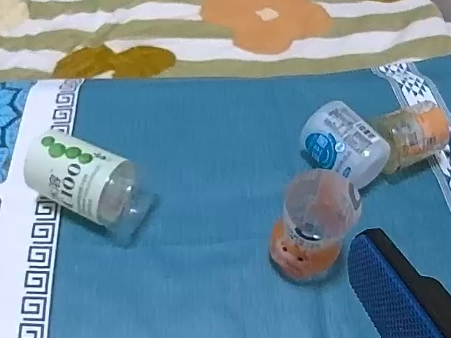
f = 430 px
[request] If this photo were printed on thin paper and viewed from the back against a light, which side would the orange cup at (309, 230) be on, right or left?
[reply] left
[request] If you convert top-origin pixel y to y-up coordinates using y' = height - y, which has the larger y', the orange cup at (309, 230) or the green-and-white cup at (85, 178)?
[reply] the green-and-white cup
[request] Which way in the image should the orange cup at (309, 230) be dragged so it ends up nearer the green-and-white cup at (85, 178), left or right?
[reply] left
